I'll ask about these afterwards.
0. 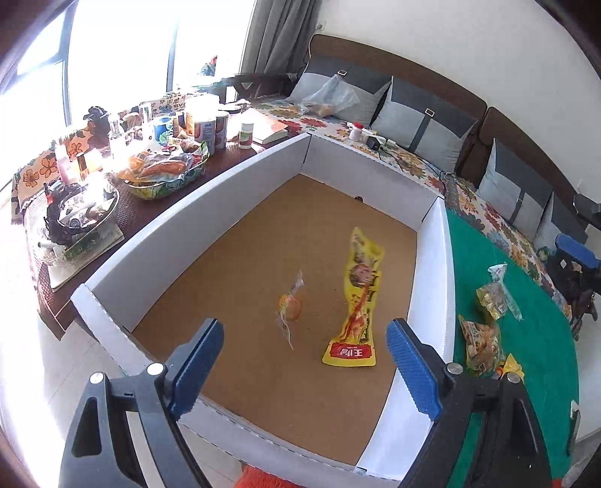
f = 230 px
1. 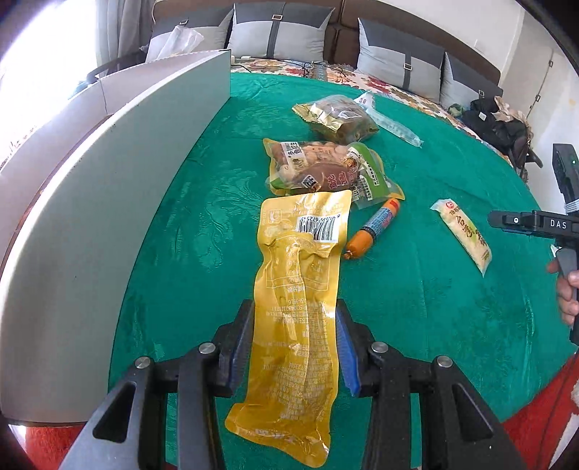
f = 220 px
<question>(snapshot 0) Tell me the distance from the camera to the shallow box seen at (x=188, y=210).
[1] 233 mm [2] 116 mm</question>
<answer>[1] 233 mm</answer>
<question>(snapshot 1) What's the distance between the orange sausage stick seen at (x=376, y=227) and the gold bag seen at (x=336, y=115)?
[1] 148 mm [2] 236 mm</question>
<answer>[1] 148 mm</answer>
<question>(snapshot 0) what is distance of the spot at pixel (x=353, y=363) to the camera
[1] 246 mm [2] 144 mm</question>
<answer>[1] 246 mm</answer>
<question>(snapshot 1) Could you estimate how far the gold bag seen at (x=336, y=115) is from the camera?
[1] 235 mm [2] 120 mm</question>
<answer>[1] 235 mm</answer>
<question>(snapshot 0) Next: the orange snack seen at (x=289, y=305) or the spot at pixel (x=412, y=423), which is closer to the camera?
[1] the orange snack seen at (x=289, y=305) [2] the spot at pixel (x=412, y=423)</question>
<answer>[2] the spot at pixel (x=412, y=423)</answer>
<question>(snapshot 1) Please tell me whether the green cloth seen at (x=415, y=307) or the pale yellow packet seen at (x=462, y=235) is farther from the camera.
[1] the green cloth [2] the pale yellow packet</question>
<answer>[2] the pale yellow packet</answer>
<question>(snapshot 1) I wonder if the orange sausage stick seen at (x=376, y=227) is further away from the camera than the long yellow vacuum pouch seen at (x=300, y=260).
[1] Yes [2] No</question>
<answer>[1] Yes</answer>
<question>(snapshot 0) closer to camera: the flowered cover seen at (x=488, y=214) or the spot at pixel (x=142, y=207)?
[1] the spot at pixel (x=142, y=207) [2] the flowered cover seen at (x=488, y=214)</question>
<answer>[1] the spot at pixel (x=142, y=207)</answer>
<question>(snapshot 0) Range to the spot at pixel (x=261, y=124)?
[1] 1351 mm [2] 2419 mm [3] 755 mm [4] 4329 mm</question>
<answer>[3] 755 mm</answer>
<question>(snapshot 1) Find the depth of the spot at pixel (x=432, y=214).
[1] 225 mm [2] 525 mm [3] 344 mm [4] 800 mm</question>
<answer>[1] 225 mm</answer>
